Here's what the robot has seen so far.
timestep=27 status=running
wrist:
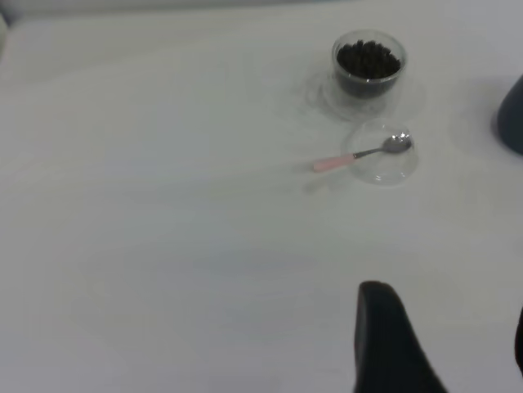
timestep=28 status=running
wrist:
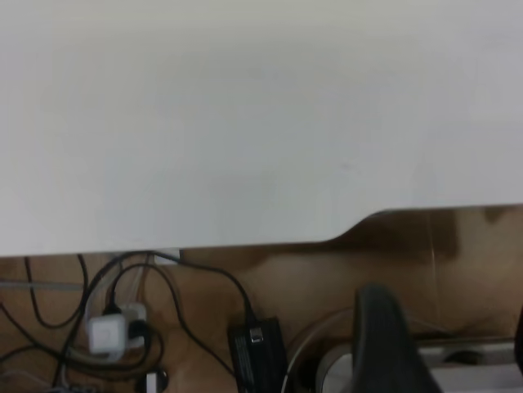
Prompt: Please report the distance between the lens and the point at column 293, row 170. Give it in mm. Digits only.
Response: 439

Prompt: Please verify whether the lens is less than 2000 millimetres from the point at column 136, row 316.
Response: Yes.

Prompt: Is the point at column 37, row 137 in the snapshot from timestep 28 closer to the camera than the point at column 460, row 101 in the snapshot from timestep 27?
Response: Yes.

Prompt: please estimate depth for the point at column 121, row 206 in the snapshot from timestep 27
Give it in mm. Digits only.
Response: 561

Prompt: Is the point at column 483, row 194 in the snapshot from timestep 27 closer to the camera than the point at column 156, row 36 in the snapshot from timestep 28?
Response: No.

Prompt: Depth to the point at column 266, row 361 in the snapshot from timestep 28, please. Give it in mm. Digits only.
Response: 1110

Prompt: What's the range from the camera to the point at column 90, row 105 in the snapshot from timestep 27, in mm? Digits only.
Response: 636

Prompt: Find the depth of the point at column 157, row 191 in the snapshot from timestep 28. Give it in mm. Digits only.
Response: 435

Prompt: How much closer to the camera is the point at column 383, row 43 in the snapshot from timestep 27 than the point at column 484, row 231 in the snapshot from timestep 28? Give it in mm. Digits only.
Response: 651

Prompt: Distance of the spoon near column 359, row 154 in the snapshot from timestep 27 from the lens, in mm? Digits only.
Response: 598

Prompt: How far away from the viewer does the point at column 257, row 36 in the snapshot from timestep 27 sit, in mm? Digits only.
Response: 701

